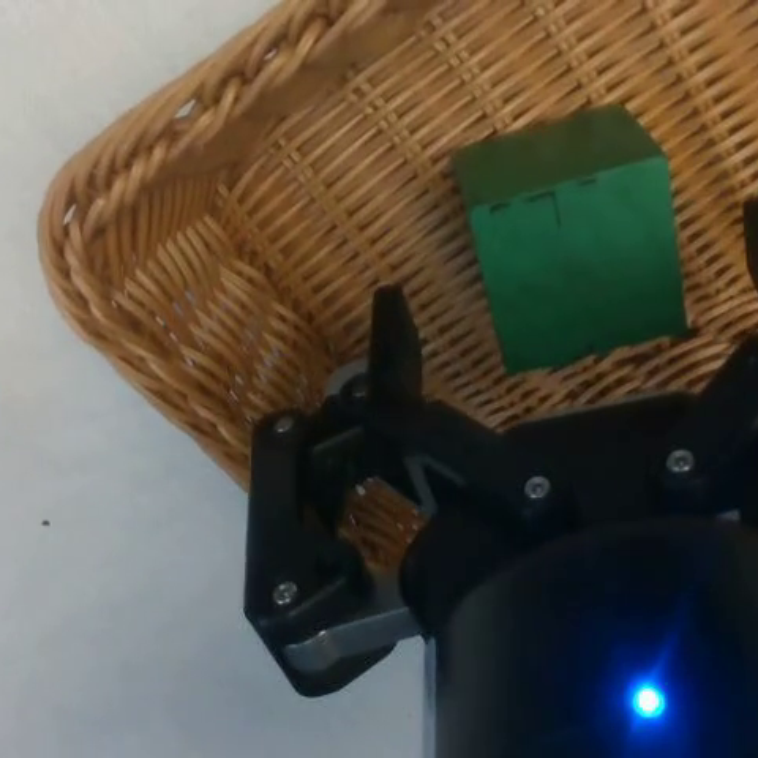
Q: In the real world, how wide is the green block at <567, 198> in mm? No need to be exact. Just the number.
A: 48
